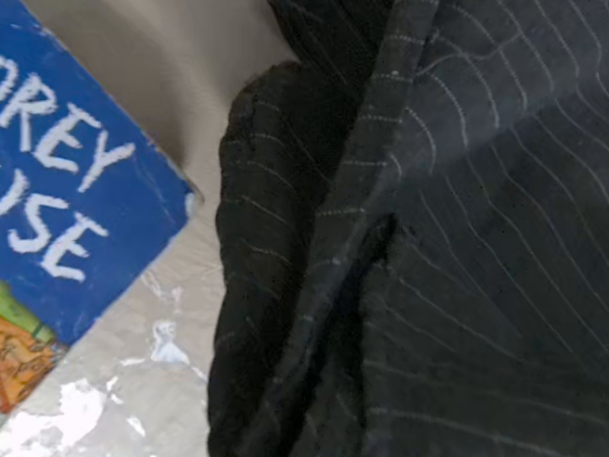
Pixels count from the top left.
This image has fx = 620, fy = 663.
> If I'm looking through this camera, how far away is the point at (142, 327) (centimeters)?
21.1 cm.
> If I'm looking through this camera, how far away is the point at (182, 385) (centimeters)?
22.1 cm.
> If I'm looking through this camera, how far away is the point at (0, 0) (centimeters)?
15.0 cm.
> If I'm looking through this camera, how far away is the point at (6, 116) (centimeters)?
15.4 cm.
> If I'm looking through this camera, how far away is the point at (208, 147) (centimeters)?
20.6 cm.
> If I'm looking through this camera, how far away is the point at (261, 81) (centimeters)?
20.6 cm.
